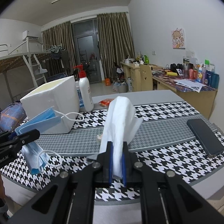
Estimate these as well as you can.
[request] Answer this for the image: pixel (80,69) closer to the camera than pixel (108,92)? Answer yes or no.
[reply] yes
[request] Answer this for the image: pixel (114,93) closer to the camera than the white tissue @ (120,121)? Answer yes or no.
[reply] no
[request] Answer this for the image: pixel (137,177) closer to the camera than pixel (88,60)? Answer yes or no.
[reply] yes
